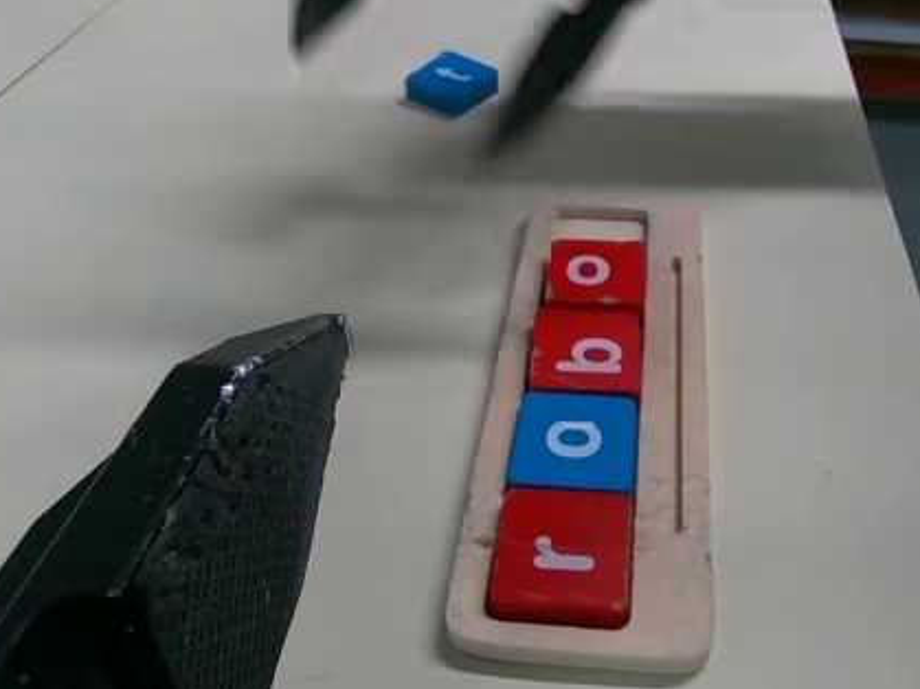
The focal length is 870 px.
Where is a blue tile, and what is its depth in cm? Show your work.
Location: (451, 84)
Opposite edges: (405, 84), (497, 84)
Size in pixels = 497 - 405 = 92 px
Actual size ≈ 4.0 cm
Depth = focal length · actual size / size in pixels = 870 · 4.0 / 92 = 37.8 cm
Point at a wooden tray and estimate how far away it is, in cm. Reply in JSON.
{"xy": [694, 415], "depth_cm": 23.9}
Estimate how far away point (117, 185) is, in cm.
32.9
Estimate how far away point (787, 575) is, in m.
0.205
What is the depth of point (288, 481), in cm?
8.3
